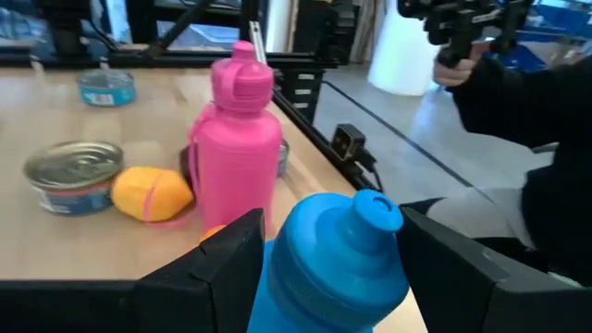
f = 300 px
Which is nearer in depth, the surface at (239, 72) or the surface at (186, 116)? -> surface at (239, 72)
Find the depth of the surface at (363, 243). In millimeters, please. Roughly is fine. -> 89
What's the z-distance of the surface at (299, 154) from the camera in millimeters? Roughly is fine. -> 424
Let me know the depth of the surface at (502, 158). In millimeters, please. Roughly is fine. -> 2189
Depth-wise, the surface at (88, 148) or the surface at (487, 268): which comes first? -> surface at (487, 268)
